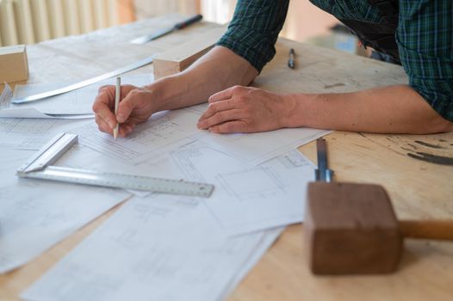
Looking through the camera, the drafting tool at pixel 101,178 is about 1.23 m away.
